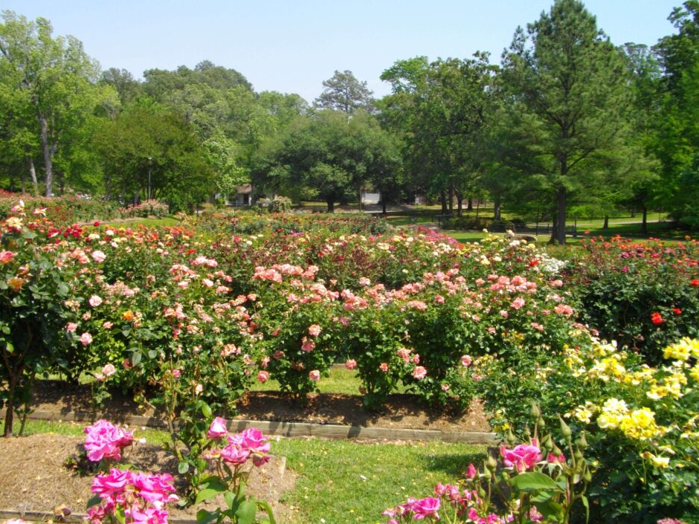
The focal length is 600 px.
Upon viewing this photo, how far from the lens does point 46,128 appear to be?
46.9 m

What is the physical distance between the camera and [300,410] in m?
5.84

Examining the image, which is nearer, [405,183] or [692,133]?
[692,133]

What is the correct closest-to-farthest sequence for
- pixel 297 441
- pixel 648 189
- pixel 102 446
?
pixel 102 446 → pixel 297 441 → pixel 648 189

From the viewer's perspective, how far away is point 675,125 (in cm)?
3024

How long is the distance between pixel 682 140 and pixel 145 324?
31196 millimetres

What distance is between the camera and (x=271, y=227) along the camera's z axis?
1779 centimetres

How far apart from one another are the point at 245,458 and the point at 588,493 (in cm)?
177

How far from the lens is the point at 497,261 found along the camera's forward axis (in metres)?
8.72

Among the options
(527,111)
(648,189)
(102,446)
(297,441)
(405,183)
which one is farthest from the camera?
(405,183)

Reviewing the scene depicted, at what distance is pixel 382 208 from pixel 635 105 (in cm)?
2318

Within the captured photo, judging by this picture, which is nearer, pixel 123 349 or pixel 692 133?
pixel 123 349

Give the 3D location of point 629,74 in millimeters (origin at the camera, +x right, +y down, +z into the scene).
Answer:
(13878, -9290, 29796)

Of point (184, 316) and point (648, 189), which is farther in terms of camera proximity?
point (648, 189)

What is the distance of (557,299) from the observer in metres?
6.55

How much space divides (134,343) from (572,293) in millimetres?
5249

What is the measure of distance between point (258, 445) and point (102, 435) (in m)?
0.54

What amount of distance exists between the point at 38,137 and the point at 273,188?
1872 centimetres

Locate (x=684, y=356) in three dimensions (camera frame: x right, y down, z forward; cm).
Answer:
(176, 50, 318)

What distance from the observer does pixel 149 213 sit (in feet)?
99.9

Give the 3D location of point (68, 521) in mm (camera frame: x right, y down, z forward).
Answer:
(-1737, 1605, 3727)

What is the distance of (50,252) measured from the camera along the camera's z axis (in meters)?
5.05

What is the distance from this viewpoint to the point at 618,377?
346cm
